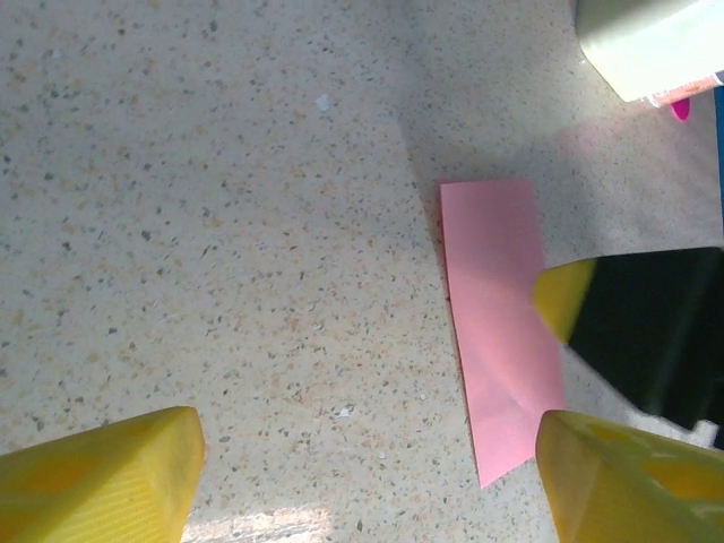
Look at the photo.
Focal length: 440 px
Right now, the pink paper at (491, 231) is 0.244 m from the gripper tips.
